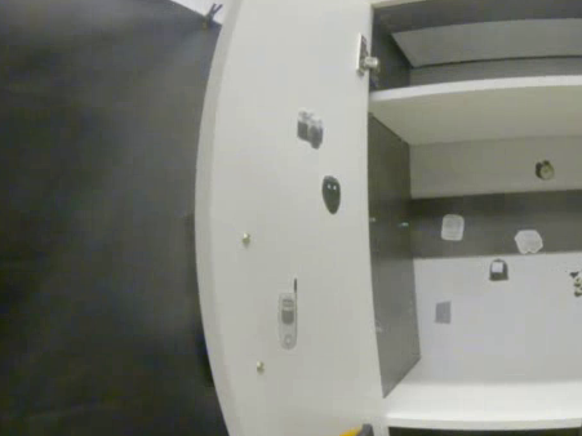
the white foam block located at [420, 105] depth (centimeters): can't see any white foam block
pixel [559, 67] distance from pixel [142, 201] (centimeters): 97.2
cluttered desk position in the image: not in this picture
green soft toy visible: no
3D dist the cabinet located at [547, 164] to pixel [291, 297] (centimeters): 52.3
